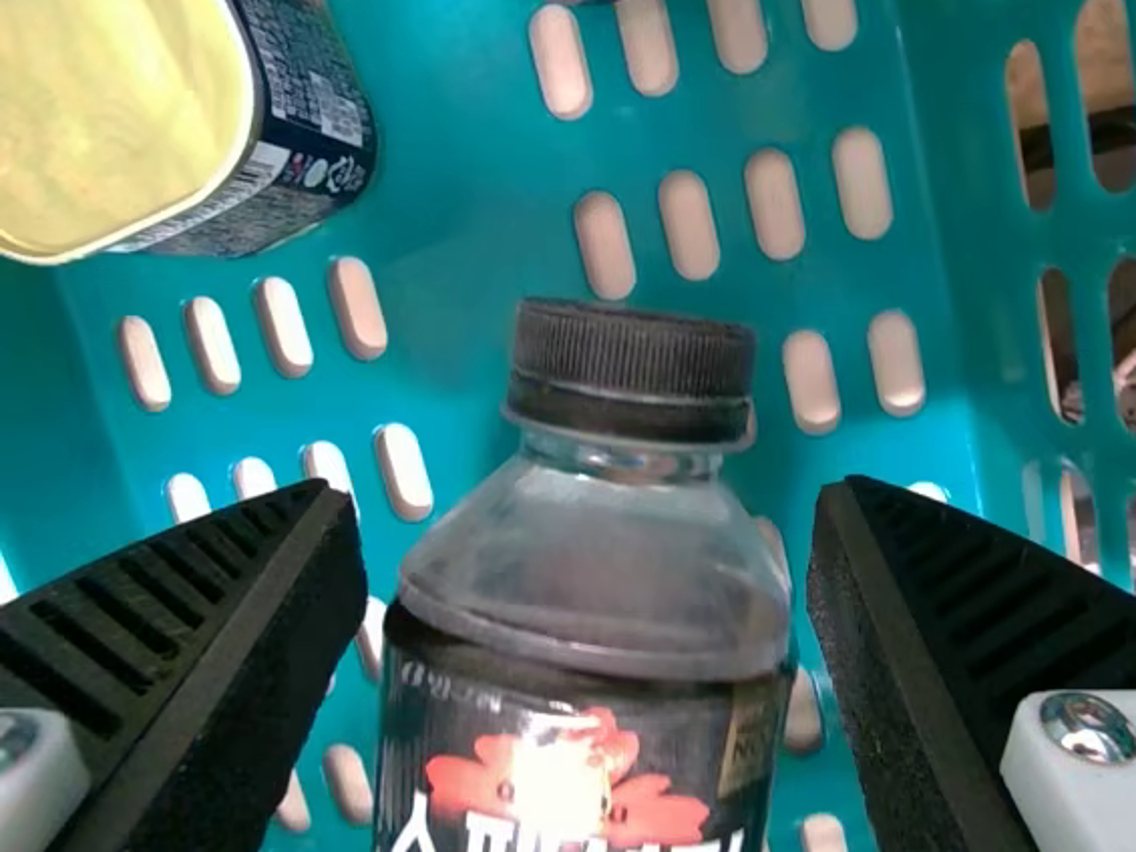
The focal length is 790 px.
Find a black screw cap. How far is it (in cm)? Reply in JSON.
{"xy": [634, 376], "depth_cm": 11.4}
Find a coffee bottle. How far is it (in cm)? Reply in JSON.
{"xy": [584, 746], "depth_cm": 10.6}
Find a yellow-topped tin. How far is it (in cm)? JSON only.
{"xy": [121, 105], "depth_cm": 11.7}
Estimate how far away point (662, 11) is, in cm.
15.4
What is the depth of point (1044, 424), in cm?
13.9
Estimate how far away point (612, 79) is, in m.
0.158
